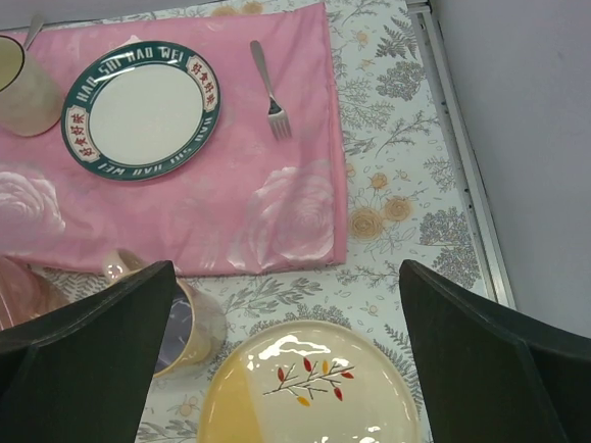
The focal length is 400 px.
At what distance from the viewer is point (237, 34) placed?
0.536 metres

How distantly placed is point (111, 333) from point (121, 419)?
2.5cm

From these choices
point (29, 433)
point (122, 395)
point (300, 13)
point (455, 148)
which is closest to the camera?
point (29, 433)

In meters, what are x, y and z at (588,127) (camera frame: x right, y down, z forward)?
(0.222, -0.072, 0.304)

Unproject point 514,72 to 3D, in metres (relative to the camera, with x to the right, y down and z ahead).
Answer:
(0.215, -0.146, 0.392)

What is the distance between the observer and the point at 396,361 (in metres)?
0.403

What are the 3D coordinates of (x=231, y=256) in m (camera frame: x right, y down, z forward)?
(-0.069, 0.037, 0.427)

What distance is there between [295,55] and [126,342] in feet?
1.568

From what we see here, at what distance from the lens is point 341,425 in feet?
1.264

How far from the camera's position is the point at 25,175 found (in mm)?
464

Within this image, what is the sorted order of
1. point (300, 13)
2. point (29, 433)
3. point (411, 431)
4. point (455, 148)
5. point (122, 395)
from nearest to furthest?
point (29, 433), point (122, 395), point (411, 431), point (455, 148), point (300, 13)

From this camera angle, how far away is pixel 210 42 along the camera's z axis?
530 mm

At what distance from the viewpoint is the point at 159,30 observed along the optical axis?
1.768ft

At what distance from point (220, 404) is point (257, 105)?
1.126 feet

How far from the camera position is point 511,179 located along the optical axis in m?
0.416

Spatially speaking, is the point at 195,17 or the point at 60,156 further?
the point at 195,17

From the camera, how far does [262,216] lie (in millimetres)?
450

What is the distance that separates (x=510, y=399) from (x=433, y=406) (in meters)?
0.044

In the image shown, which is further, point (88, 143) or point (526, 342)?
point (88, 143)

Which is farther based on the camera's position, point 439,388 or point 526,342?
point 439,388

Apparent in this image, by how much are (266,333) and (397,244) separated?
0.554 feet

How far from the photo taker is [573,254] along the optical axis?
335 mm

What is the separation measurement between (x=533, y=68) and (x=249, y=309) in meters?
0.358
